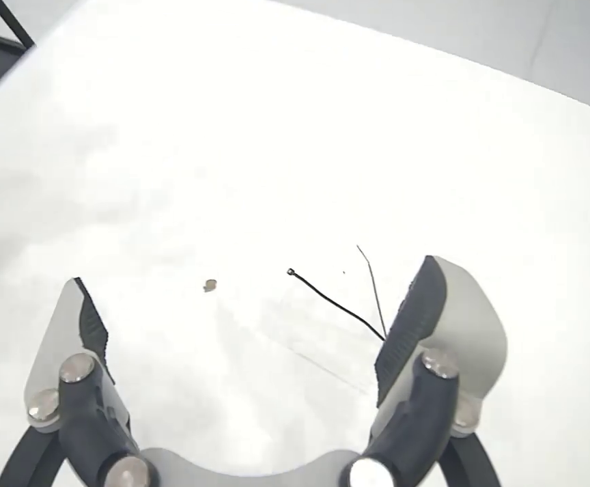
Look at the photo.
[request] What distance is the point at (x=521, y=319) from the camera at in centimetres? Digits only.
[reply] 28.2
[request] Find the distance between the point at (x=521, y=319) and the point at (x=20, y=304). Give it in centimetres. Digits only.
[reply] 44.4
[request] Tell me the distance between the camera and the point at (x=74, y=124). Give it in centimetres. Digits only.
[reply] 36.4
